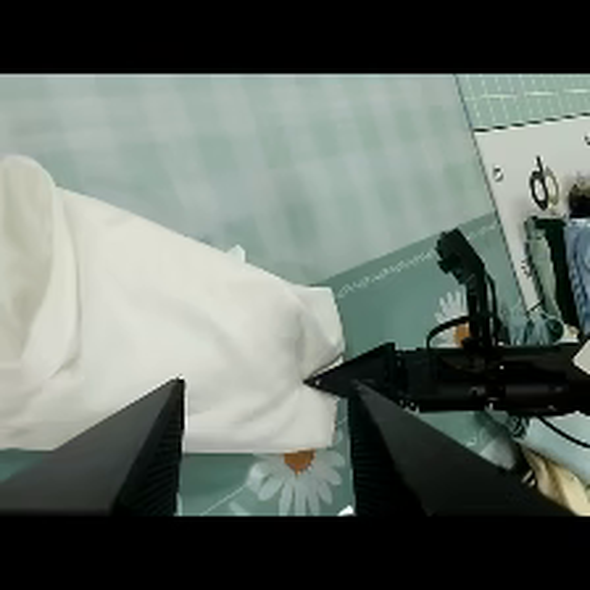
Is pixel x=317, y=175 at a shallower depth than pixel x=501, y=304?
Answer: Yes.
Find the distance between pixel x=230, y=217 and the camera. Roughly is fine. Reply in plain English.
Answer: Close to 554 mm.
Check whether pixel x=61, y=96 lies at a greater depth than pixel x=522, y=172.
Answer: No.
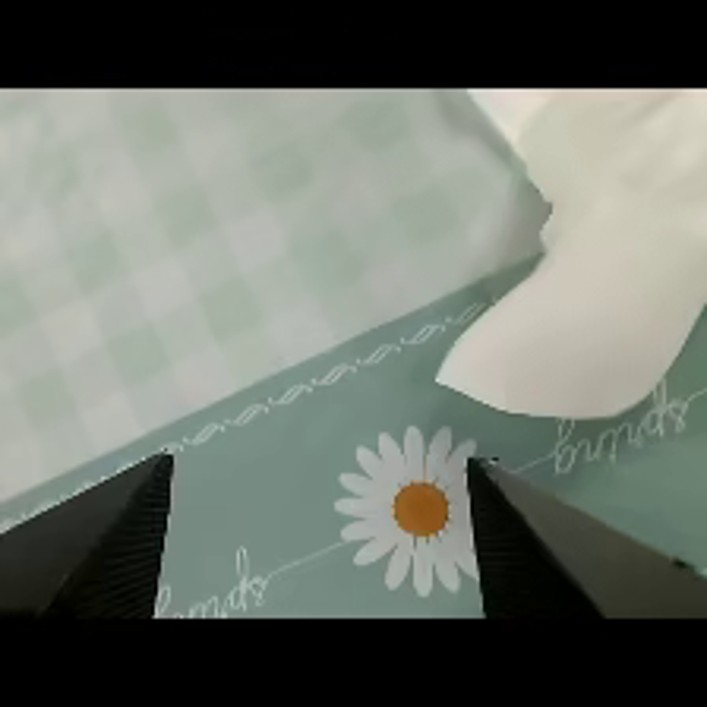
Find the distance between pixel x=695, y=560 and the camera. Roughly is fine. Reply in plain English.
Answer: Close to 502 mm.
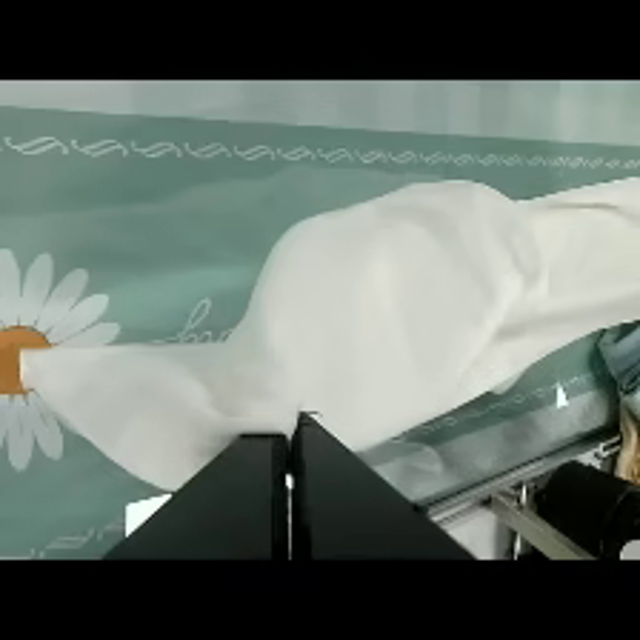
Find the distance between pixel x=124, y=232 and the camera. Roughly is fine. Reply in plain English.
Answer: Close to 396 mm.
